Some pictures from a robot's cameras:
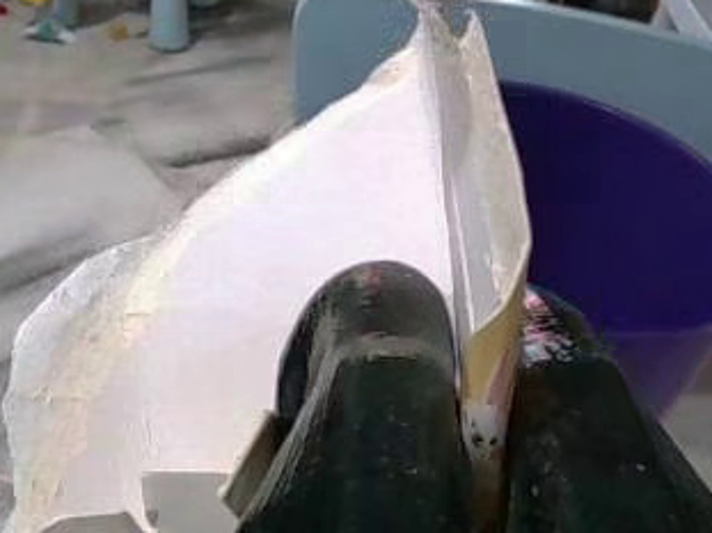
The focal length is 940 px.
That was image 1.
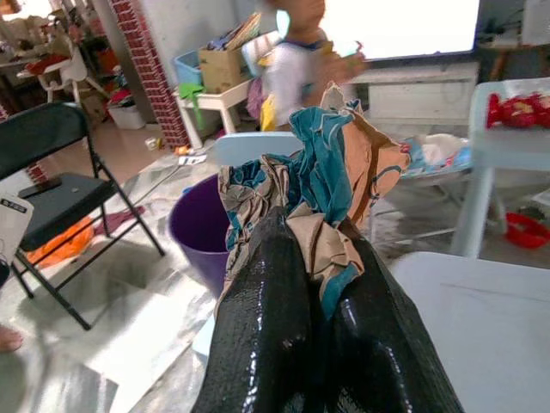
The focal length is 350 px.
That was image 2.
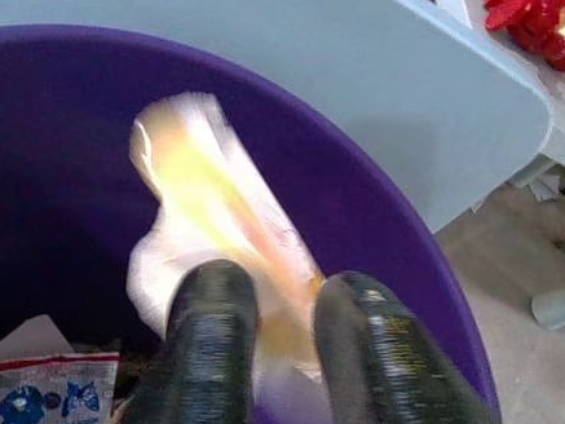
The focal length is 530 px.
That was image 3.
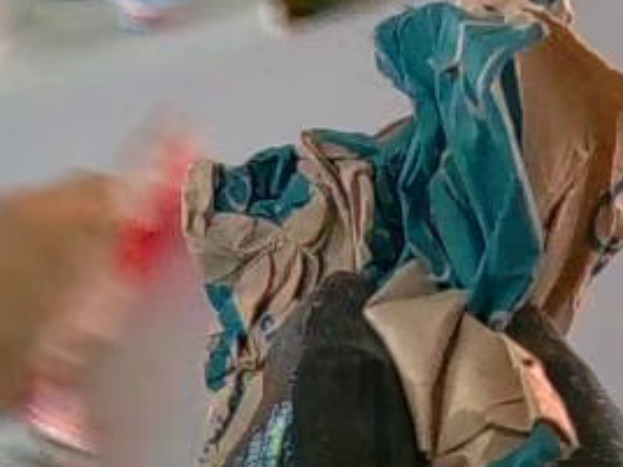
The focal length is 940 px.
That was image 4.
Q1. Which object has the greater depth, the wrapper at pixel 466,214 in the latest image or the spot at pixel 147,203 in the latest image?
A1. The spot at pixel 147,203 in the latest image.

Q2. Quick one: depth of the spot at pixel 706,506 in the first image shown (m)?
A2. 0.063 m.

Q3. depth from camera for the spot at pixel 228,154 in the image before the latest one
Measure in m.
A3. It's roughly 0.139 m from the lens.

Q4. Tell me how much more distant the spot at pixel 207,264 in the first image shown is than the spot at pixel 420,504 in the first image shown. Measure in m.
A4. Close to 0.085 m.

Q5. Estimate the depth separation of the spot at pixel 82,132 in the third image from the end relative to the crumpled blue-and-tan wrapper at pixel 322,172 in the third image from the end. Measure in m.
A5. 1.169 m.

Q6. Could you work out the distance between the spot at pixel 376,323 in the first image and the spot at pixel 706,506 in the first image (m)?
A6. Roughly 0.028 m in a straight line.

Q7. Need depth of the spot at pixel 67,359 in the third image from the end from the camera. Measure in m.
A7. Looks like 1.162 m.

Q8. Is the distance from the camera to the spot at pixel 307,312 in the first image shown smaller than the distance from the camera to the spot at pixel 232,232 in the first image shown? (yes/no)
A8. yes

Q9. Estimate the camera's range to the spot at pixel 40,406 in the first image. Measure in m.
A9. Looks like 0.160 m.

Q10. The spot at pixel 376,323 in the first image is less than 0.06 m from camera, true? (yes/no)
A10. no

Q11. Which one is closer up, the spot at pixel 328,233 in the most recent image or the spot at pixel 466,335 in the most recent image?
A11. That's the spot at pixel 466,335 in the most recent image.

